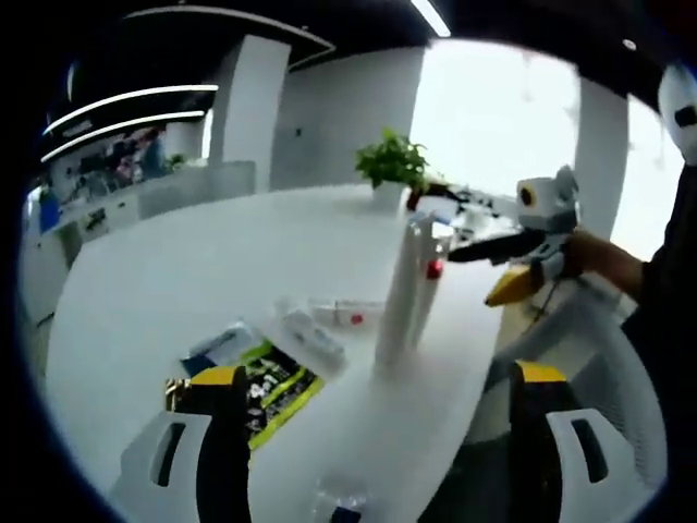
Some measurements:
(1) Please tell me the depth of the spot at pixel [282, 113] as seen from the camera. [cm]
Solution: Roughly 268.3 centimeters.
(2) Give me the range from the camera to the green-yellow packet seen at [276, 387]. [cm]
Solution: Close to 21.0 centimeters.
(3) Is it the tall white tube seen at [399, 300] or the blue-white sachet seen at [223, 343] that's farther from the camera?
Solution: Looks like the blue-white sachet.
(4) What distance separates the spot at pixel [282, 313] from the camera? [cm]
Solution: Looks like 31.8 centimeters.
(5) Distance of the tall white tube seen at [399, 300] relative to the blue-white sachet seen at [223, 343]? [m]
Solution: It comes to 0.230 meters.
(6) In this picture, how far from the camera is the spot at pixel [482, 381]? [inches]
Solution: Estimated at 9.8 inches.
